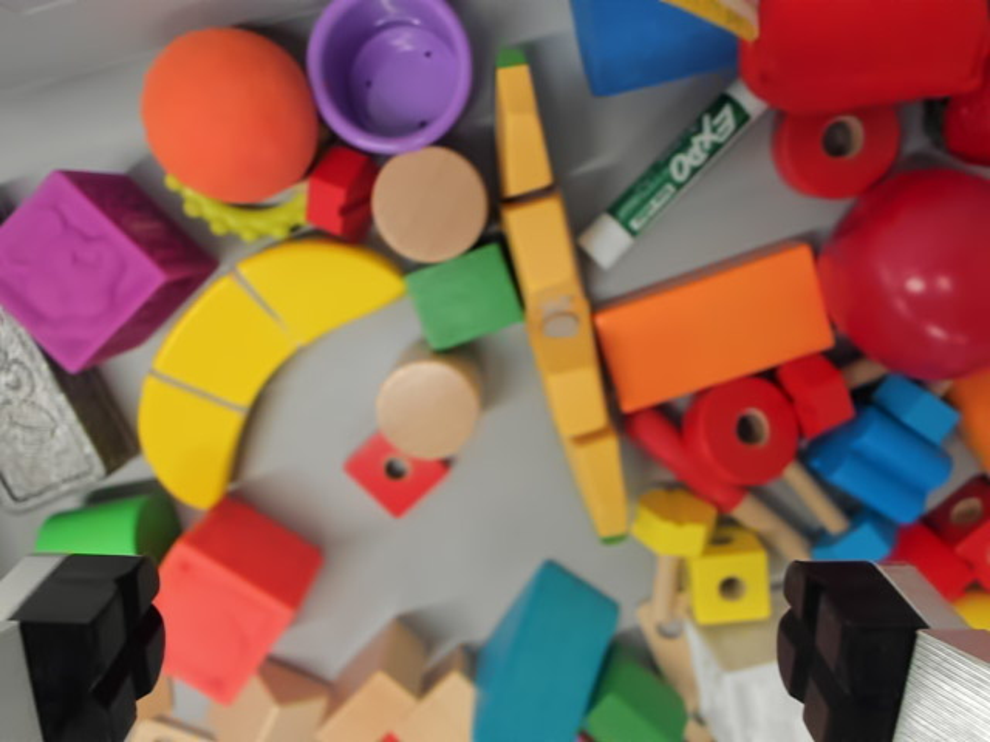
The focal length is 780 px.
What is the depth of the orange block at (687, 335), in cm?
31.2
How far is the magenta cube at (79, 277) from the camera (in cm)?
30.7
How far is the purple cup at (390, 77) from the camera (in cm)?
28.1
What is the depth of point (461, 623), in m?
0.379
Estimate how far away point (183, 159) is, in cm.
27.4
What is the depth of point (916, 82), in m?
0.270
